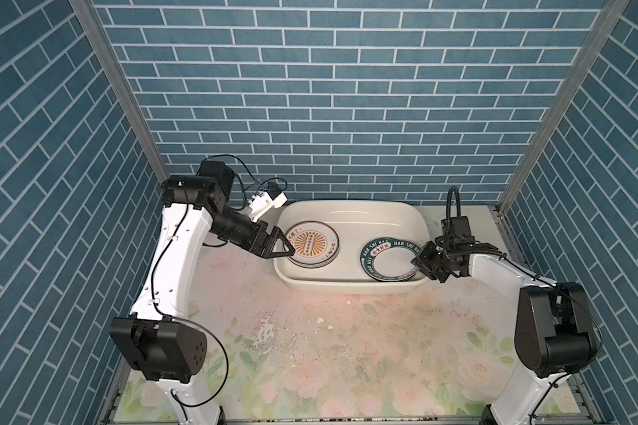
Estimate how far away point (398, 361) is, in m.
0.882
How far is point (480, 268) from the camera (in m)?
0.676
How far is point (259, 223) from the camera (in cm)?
65.2
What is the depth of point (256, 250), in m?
0.648
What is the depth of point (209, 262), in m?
1.086
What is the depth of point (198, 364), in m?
0.512
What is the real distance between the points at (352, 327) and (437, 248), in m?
0.316
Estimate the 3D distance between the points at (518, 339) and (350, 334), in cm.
46.6
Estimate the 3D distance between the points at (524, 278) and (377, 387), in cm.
45.9
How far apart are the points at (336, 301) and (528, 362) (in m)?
0.553
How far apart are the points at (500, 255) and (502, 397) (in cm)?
26.8
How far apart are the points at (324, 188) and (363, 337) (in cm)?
53.7
